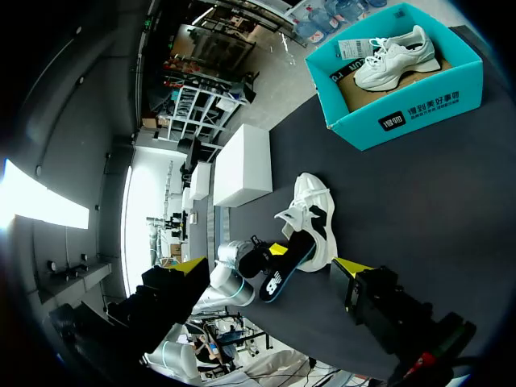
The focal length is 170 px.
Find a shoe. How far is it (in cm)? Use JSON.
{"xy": [309, 214], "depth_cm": 42.8}
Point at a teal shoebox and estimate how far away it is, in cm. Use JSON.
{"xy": [373, 124], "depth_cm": 27.7}
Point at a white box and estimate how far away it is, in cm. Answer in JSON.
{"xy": [243, 165], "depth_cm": 64.2}
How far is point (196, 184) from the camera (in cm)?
160.9
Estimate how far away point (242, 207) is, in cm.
93.1
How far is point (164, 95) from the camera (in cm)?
233.9
